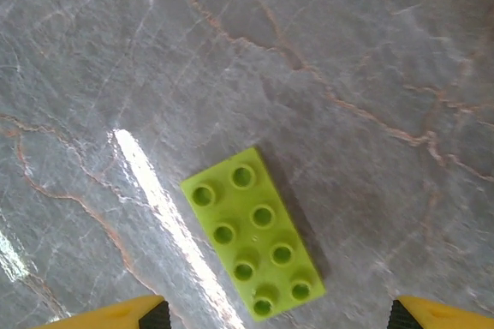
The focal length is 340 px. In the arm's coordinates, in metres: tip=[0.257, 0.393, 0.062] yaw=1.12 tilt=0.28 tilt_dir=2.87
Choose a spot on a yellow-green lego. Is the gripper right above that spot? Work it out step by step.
Yellow-green lego: pixel (236, 204)
Going straight down, the gripper lands at: (283, 264)
Offset right in the image ≈ -0.017 m
Offset up in the image ≈ 0.022 m
Image right, in the arm's axes = (cos(yaw), sin(yaw)) = (cos(1.12), sin(1.12)) = (0.436, 0.900)
Image up, in the arm's axes = (-sin(yaw), cos(yaw)) = (-0.900, 0.436)
Move = offset right × image right + offset up × image up = -0.017 × (0.436, 0.900) + 0.022 × (-0.900, 0.436) = (-0.027, -0.006) m
New position = tip + move = (0.257, 0.393) + (-0.027, -0.006) = (0.230, 0.387) m
Length of the move = √((-0.027)² + (-0.006)²) = 0.028 m
Lined up (within 0.02 m)? 0.028 ≥ 0.02, so no
